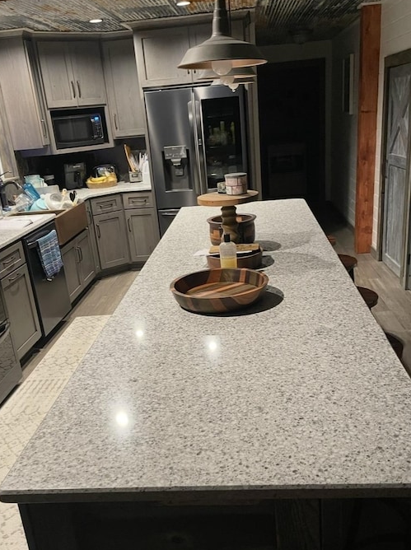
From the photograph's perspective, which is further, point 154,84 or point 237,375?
point 154,84

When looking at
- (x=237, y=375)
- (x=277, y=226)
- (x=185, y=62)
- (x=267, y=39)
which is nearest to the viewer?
(x=237, y=375)

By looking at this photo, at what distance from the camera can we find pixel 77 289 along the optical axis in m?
4.83

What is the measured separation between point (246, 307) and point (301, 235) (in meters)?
1.10

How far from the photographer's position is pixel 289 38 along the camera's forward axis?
706 cm

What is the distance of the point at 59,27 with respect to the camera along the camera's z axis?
4891mm

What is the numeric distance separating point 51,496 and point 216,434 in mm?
376

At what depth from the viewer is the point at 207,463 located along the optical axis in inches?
43.3

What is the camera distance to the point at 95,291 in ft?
17.2

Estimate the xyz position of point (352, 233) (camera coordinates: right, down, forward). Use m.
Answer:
(1.77, -0.50, 6.48)

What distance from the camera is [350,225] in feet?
22.4

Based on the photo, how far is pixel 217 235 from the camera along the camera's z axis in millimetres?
2706

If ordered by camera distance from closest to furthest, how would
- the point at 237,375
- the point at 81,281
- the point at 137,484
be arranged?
1. the point at 137,484
2. the point at 237,375
3. the point at 81,281

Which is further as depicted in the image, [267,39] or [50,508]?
[267,39]

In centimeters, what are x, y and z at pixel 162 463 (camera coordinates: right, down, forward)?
(-9, 40, 111)

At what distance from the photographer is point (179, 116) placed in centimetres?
504

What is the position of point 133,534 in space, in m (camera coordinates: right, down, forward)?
(-0.17, 0.61, 1.21)

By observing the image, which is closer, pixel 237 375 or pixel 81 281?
pixel 237 375

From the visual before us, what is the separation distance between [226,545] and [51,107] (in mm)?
4882

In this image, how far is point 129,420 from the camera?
1284 millimetres

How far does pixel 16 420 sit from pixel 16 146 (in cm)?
305

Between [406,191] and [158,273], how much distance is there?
2.76 meters

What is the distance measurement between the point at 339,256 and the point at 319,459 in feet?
7.02
